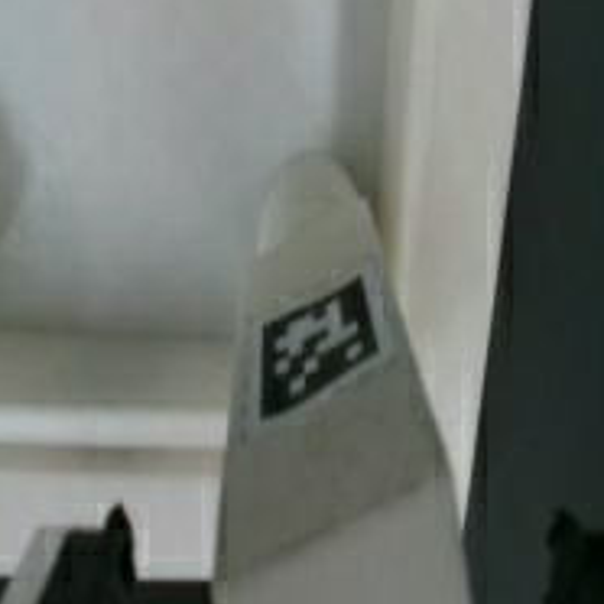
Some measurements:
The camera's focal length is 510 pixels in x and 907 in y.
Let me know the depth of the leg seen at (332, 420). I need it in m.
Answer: 0.079
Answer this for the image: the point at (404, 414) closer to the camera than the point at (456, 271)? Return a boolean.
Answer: True
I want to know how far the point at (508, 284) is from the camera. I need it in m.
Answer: 0.167
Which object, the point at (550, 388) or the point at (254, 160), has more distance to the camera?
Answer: point at (550, 388)
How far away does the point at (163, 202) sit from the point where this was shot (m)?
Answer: 0.152
